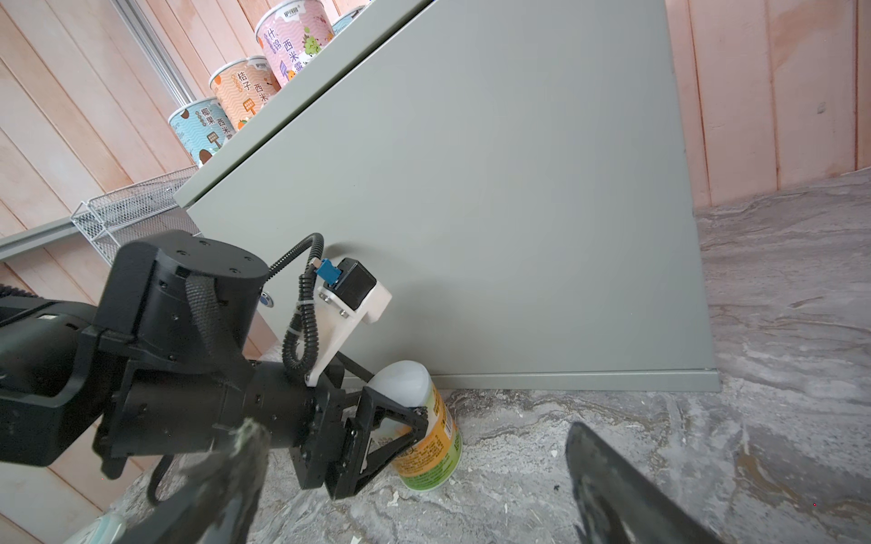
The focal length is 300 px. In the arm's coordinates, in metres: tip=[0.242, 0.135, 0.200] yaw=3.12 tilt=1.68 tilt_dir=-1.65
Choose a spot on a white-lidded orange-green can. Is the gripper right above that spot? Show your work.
White-lidded orange-green can: at (434, 447)
Where the gripper would land: below the picture
Offset right in the picture ≈ -0.054 m
Offset up in the picture ≈ 0.136 m
Picture right, in the arm's axes = (cos(yaw), sin(yaw)) = (cos(3.12), sin(3.12)) = (-1.000, 0.022)
Picture up, in the arm's axes = (-sin(yaw), cos(yaw)) = (-0.022, -1.000)
Move = offset right · picture right + offset up · picture up = -0.054 · (-1.000, 0.022) + 0.136 · (-0.022, -1.000) = (0.051, -0.137) m
Target = tip + move = (0.242, 0.135) + (0.051, -0.137) = (0.293, -0.002) m
Length of the move = √(0.051² + (-0.137)²) = 0.146 m
Lined up (within 0.02 m)? 0.146 ≥ 0.02, so no
